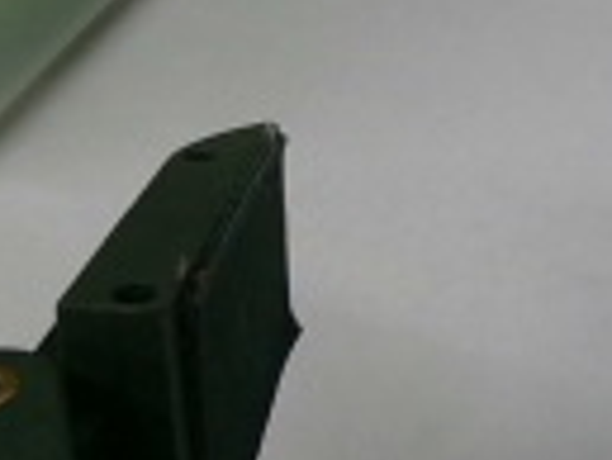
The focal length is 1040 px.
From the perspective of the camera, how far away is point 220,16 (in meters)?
0.226

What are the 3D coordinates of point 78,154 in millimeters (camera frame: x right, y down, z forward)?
(-42, -15, 204)

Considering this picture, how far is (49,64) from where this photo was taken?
8.45 inches

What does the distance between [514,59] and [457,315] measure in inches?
2.49

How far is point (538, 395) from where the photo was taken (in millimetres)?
152

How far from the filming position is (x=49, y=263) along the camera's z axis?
186 millimetres

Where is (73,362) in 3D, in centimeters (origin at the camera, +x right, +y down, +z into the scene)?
(-1.4, 0.8, 6.9)

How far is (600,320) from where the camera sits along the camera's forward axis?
0.518 feet

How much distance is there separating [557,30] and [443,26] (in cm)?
2.4

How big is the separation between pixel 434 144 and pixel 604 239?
0.038 meters

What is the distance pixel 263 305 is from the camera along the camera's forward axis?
8.7cm

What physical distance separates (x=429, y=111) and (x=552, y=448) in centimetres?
7.4

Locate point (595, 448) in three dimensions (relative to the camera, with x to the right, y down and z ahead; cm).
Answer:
(4.1, 3.1, 14.4)

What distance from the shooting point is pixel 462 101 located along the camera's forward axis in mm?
195

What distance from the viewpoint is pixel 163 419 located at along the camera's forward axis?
0.223 feet

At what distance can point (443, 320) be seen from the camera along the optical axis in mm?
163
